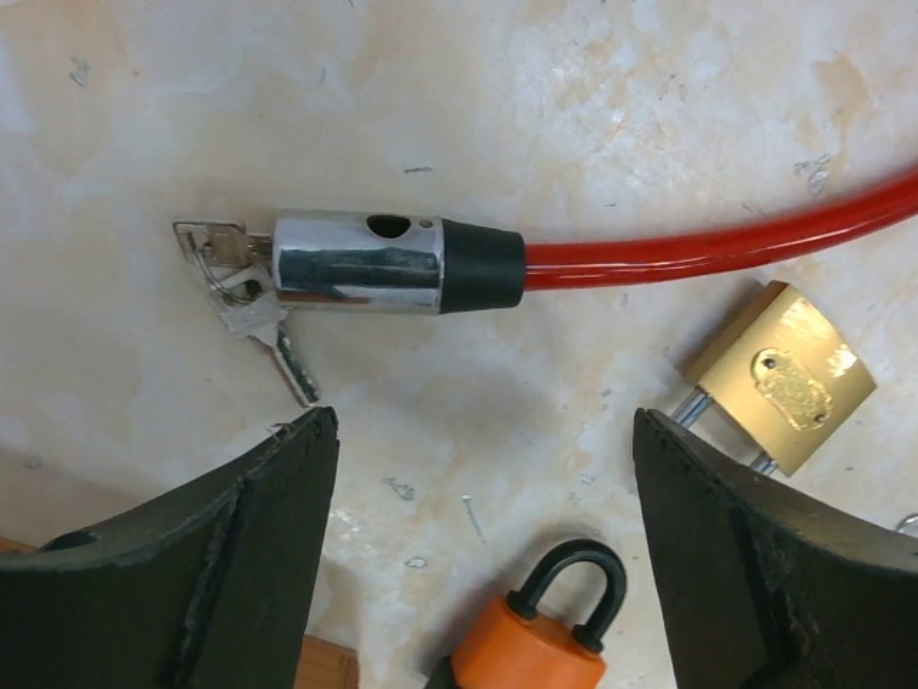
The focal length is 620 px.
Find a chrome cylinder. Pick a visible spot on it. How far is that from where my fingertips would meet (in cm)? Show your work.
Where the fingertips would meet: at (484, 425), depth ≈ 14.9 cm
Chrome cylinder: at (359, 261), depth ≈ 14.3 cm
Ahead = object depth − fingertip depth = 14.3 − 14.9 = -0.6 cm
Right of the fingertips ≈ -2.9 cm
Down from the fingertips ≈ -3.8 cm
Straight-line distance = √(ahead² + right² + down²) = √((-0.6)² + (-2.9)² + (-3.8)²) = 4.8 cm
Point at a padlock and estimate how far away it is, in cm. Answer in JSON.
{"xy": [522, 652], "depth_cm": 18.2}
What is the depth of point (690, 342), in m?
0.190
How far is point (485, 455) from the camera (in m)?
0.187
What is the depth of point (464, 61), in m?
0.161
